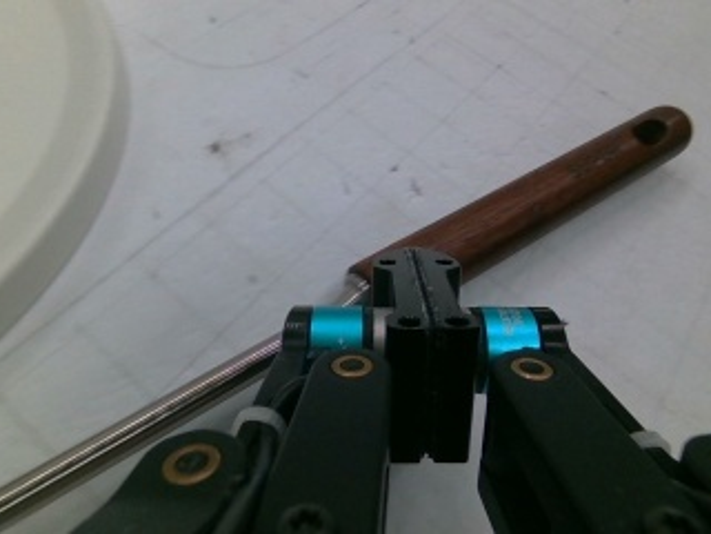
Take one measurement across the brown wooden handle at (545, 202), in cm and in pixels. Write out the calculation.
True span ≈ 1.6 cm
Edge pixels: (530, 174), (556, 223)
Apparent span = √((556 − 530)² + (223 − 174)²) = 55 px
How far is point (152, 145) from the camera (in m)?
0.138
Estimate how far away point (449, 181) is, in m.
0.148
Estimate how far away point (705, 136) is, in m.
0.178
